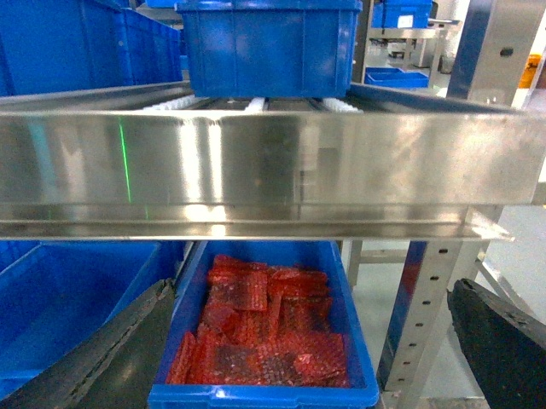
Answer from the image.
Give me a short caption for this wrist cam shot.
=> A blue bin of red packaged items sits beneath a shiny metal beam.
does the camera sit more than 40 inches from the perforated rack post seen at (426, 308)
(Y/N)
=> N
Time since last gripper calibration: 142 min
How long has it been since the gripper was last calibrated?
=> It's been 142 minutes since the last gripper calibration.
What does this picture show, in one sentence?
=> A gripper's-eye view of a metal rack or conveyor frame with blue bins above and below it, one of the lower bins holding red items that look plastic-wrapped.
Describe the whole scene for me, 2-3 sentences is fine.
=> A wide, shiny metal beam runs across the view, with blue containers behind and above it. Below it, one blue bin holds red items that look wrapped in clear plastic, next to another blue bin on the left and a perforated metal post on the right. Dark gripper fingers poke in at the lower left and right edges.
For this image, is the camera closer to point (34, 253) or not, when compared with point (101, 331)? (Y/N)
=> N
